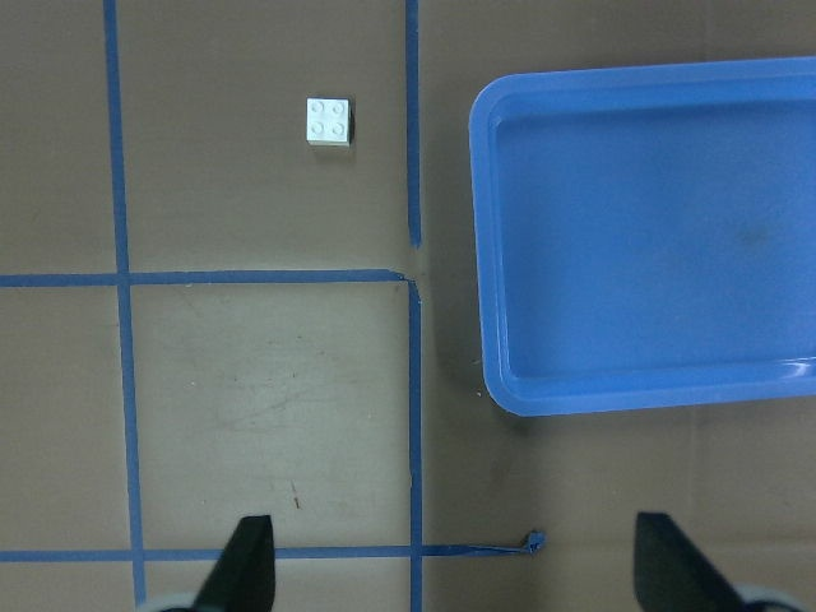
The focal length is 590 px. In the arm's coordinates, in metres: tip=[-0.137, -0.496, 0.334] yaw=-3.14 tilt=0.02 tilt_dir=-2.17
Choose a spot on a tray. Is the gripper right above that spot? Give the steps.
Tray: pixel (485, 255)
Going straight down, the gripper lands at: (421, 341)
Gap right in the picture ≈ 0.050 m
Gap up in the picture ≈ 0.072 m
Picture right, in the arm's axes = (cos(yaw), sin(yaw)) = (cos(-3.14), sin(-3.14)) = (-1.000, -0.002)
Picture up, in the arm's axes = (-sin(yaw), cos(yaw)) = (0.002, -1.000)
Move = gap right × picture right + gap up × picture up = 0.050 × (-1.000, -0.002) + 0.072 × (0.002, -1.000) = (-0.050, -0.072) m
Target = tip + move = (-0.137, -0.496) + (-0.050, -0.072) = (-0.187, -0.568) m
Distance to move = √((-0.050)² + (-0.072)²) = 0.088 m
Lined up (within 0.02 m)? 0.088 ≥ 0.02, so no
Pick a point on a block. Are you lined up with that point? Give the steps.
Block: pixel (329, 124)
Going straight down, the gripper lands at: (421, 341)
Gap right in the picture ≈ -0.072 m
Gap up in the picture ≈ 0.178 m
Picture right, in the arm's axes = (cos(yaw), sin(yaw)) = (cos(-3.14), sin(-3.14)) = (-1.000, -0.002)
Picture up, in the arm's axes = (-sin(yaw), cos(yaw)) = (0.002, -1.000)
Move = gap right × picture right + gap up × picture up = -0.072 × (-1.000, -0.002) + 0.178 × (0.002, -1.000) = (0.072, -0.178) m
Target = tip + move = (-0.137, -0.496) + (0.072, -0.178) = (-0.065, -0.674) m
Distance to move = √(0.072² + (-0.178)²) = 0.192 m
Lined up (within 0.02 m)? 0.192 ≥ 0.02, so no
